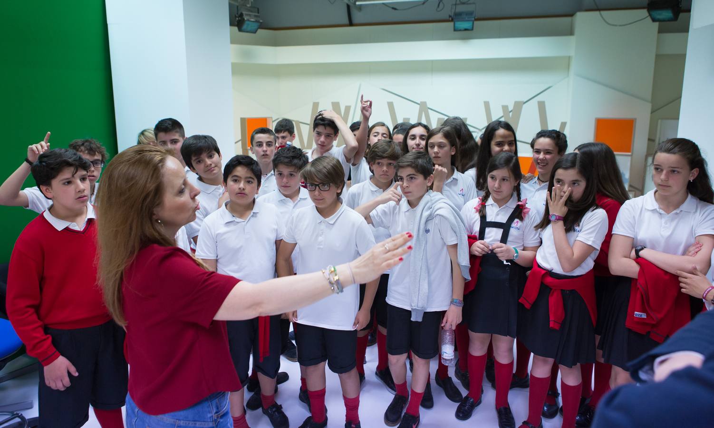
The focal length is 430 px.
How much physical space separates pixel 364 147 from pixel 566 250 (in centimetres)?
187

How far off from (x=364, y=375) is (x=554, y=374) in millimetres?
1257

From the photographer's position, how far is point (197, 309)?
3.71 ft

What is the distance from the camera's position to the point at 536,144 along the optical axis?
310cm

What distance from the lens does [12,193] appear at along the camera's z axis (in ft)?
8.50

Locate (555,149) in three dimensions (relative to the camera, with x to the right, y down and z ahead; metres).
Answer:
(1.40, -0.45, 3.04)

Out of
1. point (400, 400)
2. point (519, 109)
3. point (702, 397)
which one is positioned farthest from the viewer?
point (519, 109)

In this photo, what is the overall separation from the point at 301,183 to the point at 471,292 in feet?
4.04

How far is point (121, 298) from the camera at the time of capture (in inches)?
49.3

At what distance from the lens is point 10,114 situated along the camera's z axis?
3529mm

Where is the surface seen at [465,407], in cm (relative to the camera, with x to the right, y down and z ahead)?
(66, 118, 263)

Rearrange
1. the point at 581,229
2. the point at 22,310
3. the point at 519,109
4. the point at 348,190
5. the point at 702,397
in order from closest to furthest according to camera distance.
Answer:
the point at 702,397, the point at 22,310, the point at 581,229, the point at 348,190, the point at 519,109

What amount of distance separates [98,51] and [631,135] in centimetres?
733

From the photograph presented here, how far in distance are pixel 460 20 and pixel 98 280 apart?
681 cm

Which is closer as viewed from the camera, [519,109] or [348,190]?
[348,190]

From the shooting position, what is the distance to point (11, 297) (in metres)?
1.85

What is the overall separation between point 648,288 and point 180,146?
3.33 metres

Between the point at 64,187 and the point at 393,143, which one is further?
the point at 393,143

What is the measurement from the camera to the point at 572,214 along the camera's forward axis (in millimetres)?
2277

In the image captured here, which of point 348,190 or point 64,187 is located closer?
point 64,187

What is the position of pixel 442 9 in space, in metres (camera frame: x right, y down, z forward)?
(1.52, -3.66, 7.71)

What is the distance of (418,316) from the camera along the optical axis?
2.38 m

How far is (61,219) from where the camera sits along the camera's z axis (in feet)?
6.39
